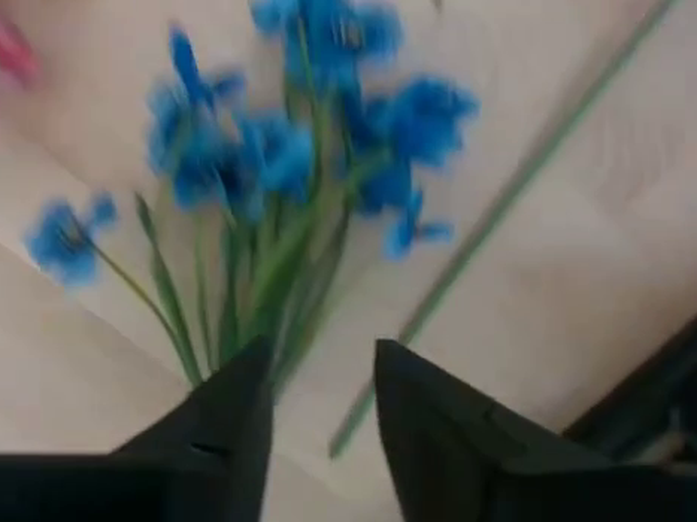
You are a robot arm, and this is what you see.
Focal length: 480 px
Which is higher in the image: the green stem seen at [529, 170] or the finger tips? the green stem seen at [529, 170]
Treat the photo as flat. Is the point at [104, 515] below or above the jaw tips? below
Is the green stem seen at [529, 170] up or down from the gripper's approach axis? up
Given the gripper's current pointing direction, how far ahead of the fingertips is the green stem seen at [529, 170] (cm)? 11.9
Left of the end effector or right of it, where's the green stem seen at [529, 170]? right
